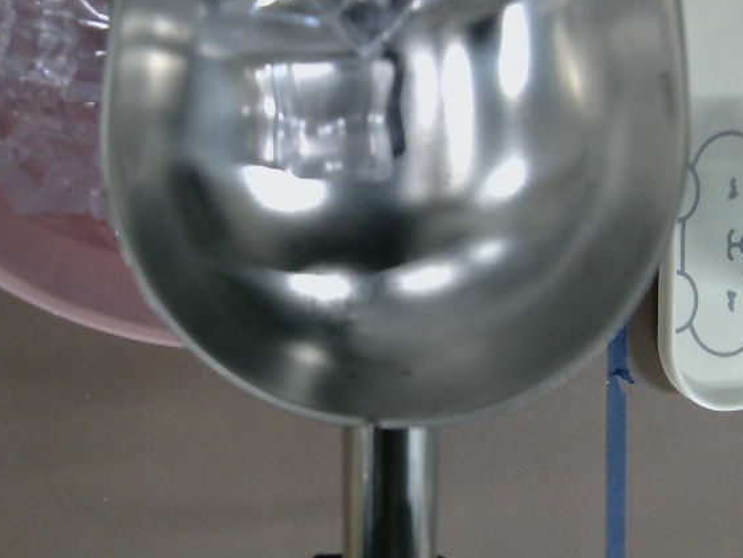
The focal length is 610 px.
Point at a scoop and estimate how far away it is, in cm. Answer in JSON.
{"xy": [396, 227], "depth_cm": 12.9}
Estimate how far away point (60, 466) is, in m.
0.230
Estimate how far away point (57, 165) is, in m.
0.168
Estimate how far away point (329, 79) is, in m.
0.138
